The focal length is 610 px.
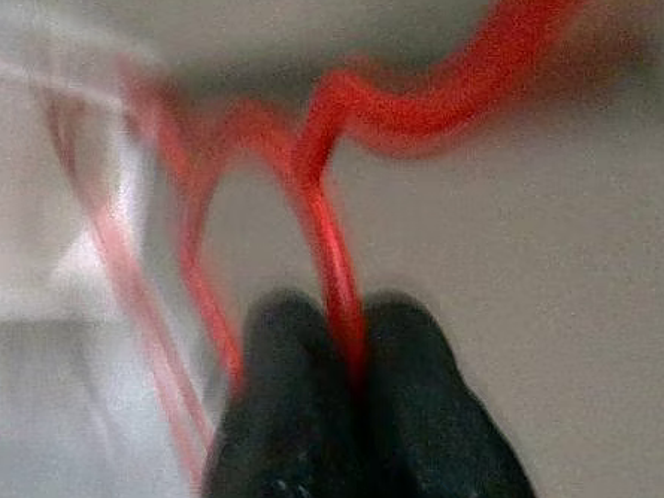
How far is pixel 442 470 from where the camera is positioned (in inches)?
2.36

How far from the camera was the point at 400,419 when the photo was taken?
0.07 meters

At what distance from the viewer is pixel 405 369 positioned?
0.240ft

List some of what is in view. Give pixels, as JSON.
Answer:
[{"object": "thin red wire hanger", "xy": [314, 164]}]

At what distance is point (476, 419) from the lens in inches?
2.72

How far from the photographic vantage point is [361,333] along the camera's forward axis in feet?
0.27
